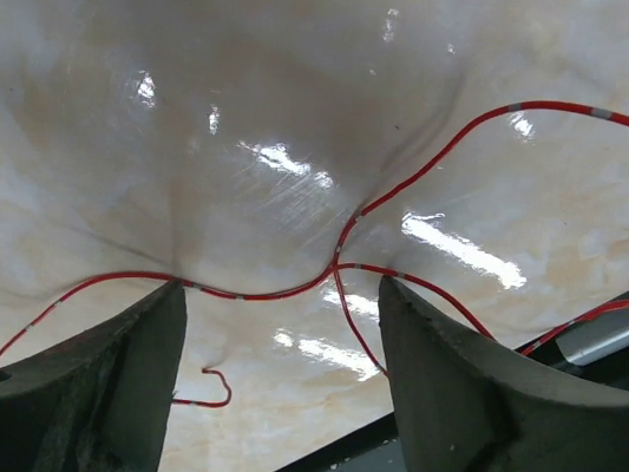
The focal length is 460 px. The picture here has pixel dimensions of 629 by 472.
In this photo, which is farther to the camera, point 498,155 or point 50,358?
point 498,155

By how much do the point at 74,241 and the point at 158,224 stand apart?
0.091ft

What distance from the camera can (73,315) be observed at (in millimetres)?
162

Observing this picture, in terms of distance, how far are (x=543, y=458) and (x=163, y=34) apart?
0.313 ft

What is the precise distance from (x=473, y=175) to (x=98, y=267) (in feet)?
0.37

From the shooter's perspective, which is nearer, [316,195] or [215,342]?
[316,195]

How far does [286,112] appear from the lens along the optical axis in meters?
0.10

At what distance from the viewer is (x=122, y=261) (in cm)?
14.1

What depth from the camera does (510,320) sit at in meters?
0.17

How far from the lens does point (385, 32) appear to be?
9.1 centimetres

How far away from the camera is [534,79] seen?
9.9cm

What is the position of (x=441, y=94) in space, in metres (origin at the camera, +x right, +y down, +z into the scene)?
(0.028, -0.031, 0.101)

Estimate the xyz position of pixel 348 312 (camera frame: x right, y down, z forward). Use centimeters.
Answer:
(1.2, 2.6, 16.1)

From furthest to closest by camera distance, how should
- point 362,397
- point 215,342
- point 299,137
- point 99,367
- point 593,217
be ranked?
1. point 362,397
2. point 215,342
3. point 593,217
4. point 299,137
5. point 99,367

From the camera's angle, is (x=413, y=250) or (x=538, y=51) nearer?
(x=538, y=51)

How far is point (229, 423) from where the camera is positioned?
0.23m

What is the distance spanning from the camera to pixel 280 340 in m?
0.17

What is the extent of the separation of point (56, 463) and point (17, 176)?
82mm

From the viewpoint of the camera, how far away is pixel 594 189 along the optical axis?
121 millimetres

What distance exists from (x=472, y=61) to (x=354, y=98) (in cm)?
2.5

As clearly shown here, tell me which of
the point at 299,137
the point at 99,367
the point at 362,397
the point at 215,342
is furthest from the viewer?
the point at 362,397

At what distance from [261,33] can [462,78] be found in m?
0.04

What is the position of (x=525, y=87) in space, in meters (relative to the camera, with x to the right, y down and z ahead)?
(0.046, -0.032, 0.100)
